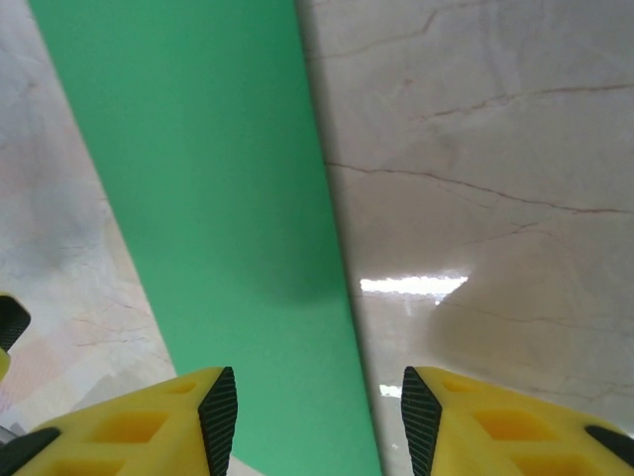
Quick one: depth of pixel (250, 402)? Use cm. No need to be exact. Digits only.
15

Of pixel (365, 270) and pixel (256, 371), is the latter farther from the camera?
yes

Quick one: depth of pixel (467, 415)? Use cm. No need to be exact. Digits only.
7

